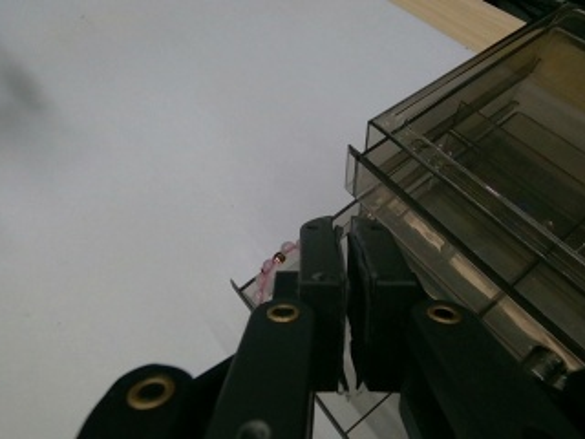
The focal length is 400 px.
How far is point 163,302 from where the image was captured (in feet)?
0.790

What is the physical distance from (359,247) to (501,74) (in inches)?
6.25

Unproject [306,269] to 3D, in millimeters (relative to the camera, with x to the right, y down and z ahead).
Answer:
(3, 10, 80)

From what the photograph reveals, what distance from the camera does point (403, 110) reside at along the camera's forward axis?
0.536 feet

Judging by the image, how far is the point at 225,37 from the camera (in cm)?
37.1

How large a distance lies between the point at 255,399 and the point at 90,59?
1.340 feet

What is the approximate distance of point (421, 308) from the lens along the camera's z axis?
0.230ft

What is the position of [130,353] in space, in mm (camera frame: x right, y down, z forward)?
(-92, 77, 227)

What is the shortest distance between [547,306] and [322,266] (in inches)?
4.00

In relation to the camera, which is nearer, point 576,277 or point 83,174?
point 576,277

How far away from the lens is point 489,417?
0.047m

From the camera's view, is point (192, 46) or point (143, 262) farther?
point (192, 46)

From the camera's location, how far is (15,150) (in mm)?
320

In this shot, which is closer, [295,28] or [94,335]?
[94,335]

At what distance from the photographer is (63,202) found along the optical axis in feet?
0.945

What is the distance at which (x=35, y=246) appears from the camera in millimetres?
271

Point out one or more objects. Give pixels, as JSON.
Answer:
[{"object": "pink bead bracelet", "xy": [271, 266]}]

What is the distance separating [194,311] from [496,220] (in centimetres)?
17.2
